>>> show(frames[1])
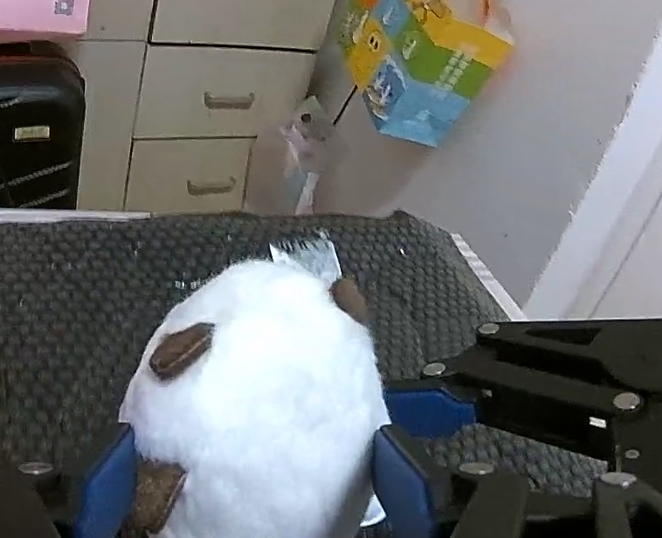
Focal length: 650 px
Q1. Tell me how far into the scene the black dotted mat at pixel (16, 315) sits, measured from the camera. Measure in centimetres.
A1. 26.4

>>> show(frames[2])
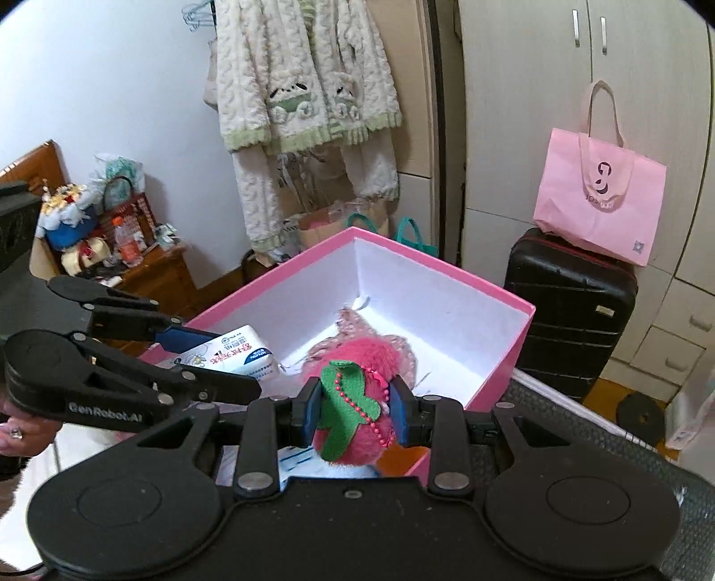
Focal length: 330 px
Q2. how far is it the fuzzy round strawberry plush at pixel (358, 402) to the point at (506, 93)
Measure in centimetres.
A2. 90.1

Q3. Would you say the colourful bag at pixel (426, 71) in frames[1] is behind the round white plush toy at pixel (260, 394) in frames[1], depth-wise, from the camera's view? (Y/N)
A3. Y.

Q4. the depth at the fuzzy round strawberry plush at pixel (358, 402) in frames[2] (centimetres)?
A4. 13.0

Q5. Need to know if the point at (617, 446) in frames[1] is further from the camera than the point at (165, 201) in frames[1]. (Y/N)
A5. N.

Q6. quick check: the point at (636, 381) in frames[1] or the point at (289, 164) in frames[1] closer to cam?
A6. point at (636, 381) in frames[1]

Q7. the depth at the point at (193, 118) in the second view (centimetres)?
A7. 111.9

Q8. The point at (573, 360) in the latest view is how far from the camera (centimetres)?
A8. 73.9

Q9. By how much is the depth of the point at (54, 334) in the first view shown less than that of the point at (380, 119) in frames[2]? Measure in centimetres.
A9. 64.0

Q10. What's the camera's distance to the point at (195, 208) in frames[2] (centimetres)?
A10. 131.7

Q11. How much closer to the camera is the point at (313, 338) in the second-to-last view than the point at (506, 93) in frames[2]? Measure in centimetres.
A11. 51.4

